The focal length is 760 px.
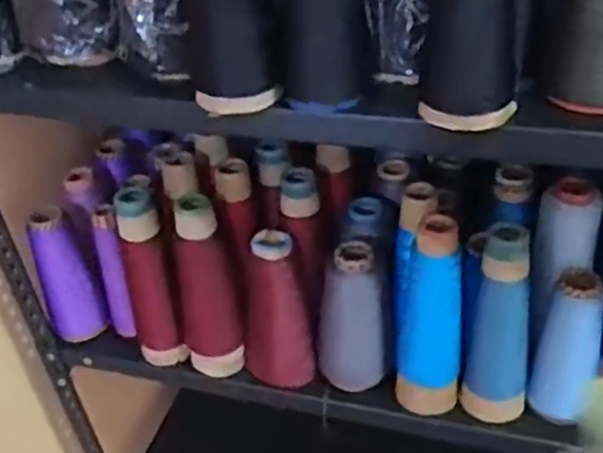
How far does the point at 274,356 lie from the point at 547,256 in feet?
1.03

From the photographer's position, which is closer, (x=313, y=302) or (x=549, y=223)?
(x=549, y=223)

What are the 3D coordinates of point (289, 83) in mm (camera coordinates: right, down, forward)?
(-9, -116, 620)

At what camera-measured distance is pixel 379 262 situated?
791mm

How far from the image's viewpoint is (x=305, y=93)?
0.62 m

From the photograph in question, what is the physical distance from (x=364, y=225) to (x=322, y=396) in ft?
0.65

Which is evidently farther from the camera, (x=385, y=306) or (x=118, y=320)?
(x=118, y=320)

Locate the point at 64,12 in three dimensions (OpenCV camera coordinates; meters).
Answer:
(-0.208, -0.188, 0.666)

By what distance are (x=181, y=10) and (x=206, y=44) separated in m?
0.03

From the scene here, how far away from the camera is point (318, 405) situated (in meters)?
0.85

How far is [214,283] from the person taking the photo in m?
0.84

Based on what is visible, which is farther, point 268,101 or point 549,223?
point 549,223

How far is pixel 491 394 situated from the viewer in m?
0.80

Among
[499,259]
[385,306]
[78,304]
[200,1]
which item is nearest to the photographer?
[200,1]

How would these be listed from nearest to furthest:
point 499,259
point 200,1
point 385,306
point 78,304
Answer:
point 200,1, point 499,259, point 385,306, point 78,304

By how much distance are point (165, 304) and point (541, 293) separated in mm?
407

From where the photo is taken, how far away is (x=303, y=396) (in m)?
0.86

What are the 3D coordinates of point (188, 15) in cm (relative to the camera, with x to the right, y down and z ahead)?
(-9.2, -17.2, 61.8)

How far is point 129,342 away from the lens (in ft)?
3.11

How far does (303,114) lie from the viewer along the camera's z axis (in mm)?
631

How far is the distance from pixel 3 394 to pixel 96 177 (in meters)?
0.30

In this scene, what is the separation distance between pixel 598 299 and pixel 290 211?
1.031 feet

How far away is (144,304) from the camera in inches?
34.37
